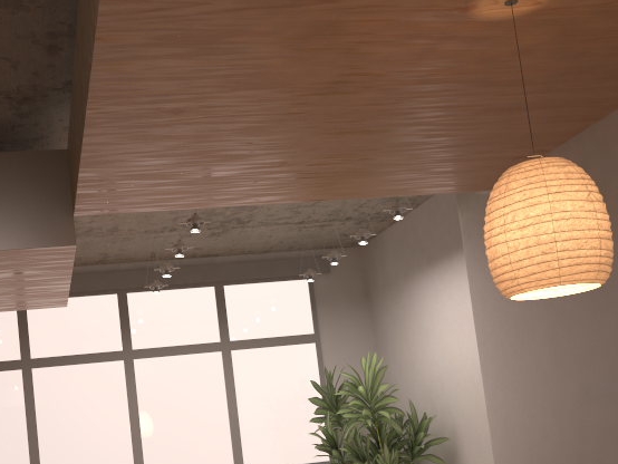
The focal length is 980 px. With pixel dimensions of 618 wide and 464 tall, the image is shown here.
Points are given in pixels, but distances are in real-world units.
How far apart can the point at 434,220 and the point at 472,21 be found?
5287mm

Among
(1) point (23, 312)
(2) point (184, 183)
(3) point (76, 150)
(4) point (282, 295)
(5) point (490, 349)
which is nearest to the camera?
(3) point (76, 150)

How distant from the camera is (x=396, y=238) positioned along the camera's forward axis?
9.84 meters

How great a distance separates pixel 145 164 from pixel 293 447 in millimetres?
5863

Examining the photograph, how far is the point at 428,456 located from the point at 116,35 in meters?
6.08

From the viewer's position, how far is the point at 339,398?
9.89 m

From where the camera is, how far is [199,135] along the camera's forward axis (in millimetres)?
4541

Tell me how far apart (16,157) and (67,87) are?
22.6 inches

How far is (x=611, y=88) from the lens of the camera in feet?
15.4

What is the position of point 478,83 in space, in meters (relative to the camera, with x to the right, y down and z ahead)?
(0.72, -0.63, 4.37)

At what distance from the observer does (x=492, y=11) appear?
12.0 ft

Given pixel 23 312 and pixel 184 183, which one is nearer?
pixel 184 183

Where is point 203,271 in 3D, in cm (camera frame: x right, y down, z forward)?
(-110, 41, 1024)

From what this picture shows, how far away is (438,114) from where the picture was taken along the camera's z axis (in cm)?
472

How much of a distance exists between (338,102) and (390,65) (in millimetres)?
401

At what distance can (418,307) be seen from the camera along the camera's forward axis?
30.8ft

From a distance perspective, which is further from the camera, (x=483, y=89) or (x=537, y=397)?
(x=537, y=397)

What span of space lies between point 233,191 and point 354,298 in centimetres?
526

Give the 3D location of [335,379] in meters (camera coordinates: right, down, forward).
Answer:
(0.28, 1.57, 10.39)

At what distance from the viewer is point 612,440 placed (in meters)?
5.13

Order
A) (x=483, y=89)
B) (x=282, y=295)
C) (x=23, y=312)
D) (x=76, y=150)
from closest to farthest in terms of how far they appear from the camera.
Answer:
(x=483, y=89)
(x=76, y=150)
(x=23, y=312)
(x=282, y=295)

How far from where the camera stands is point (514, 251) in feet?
10.7

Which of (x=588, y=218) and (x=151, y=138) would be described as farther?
(x=151, y=138)
